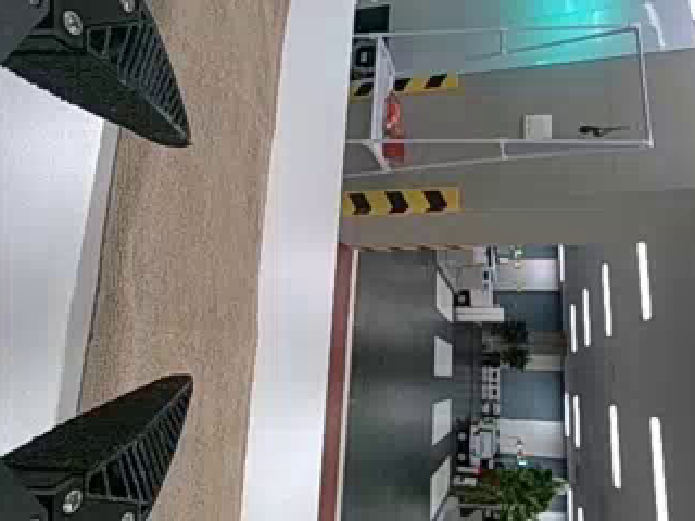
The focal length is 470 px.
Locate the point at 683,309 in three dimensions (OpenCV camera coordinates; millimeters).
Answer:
(3329, 487, 4448)

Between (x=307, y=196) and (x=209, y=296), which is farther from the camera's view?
(x=307, y=196)

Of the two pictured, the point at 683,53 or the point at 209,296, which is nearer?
the point at 209,296

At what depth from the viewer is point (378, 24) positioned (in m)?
2.517

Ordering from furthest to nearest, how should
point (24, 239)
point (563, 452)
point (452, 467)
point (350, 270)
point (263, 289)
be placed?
point (563, 452) → point (452, 467) → point (350, 270) → point (263, 289) → point (24, 239)

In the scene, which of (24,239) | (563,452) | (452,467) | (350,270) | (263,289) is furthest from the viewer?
(563,452)

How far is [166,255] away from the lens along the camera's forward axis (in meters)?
0.311

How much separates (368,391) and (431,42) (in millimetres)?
2514

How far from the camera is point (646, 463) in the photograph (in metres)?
5.694

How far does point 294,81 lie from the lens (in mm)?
513

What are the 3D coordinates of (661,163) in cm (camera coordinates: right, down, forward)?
(133.0, -41.0, 190.5)

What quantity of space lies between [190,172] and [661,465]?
6.369m

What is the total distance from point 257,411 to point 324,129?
34.5cm

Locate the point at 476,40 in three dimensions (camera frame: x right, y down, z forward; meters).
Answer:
(0.637, -1.085, 2.270)

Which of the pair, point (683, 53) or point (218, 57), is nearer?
point (218, 57)

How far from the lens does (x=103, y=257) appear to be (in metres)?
0.269

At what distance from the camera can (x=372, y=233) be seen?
2739mm

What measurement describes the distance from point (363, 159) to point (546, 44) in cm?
99.4

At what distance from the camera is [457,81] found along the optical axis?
233.4cm

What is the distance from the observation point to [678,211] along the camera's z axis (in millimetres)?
2061

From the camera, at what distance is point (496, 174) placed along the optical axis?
7.032 ft

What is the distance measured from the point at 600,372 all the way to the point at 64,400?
957.9cm

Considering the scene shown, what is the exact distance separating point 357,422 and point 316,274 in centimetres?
305.5
